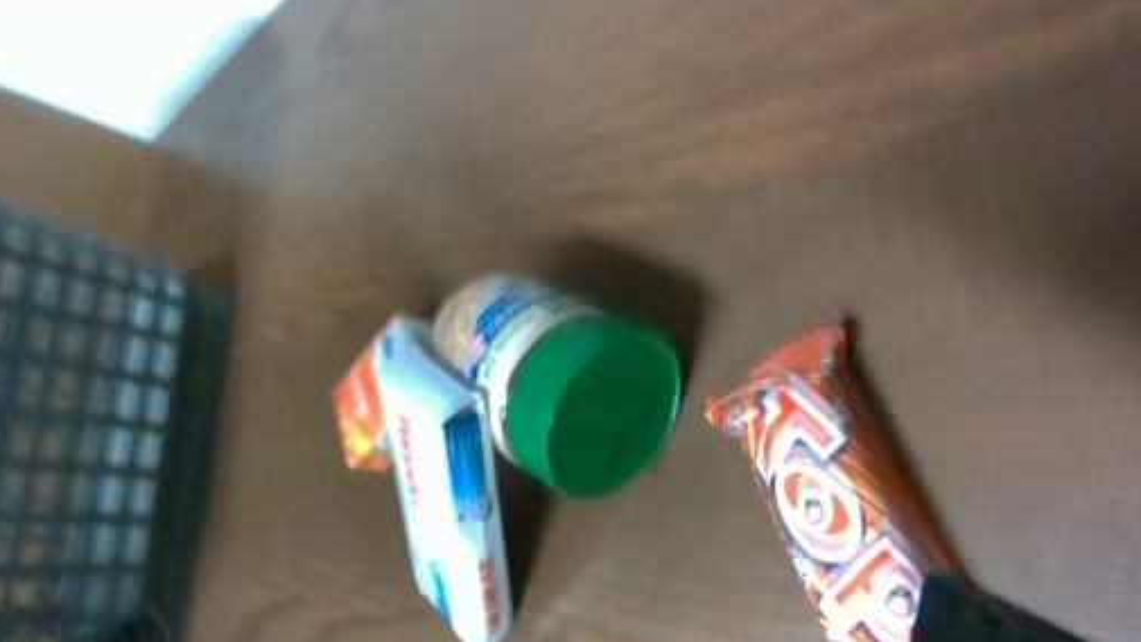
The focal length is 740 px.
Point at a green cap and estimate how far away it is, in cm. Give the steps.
Location: (593, 398)
Edges: (557, 490), (624, 322)
Apparent span = √((624 − 557)² + (490 − 322)²) = 181 px
Actual span ≈ 6.3 cm
Distance = focal length × actual span ÷ apparent span = 740 × 6.3 ÷ 181 = 25.8 cm
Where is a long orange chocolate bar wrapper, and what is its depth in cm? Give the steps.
Location: (855, 523)
Edges: (809, 596), (937, 533)
Apparent span = √((937 − 809)² + (596 − 533)²) = 143 px
Actual span ≈ 4.0 cm
Distance = focal length × actual span ÷ apparent span = 740 × 4.0 ÷ 143 = 20.7 cm
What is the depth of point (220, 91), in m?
0.757
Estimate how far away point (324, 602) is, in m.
0.446
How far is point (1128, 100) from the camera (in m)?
0.192
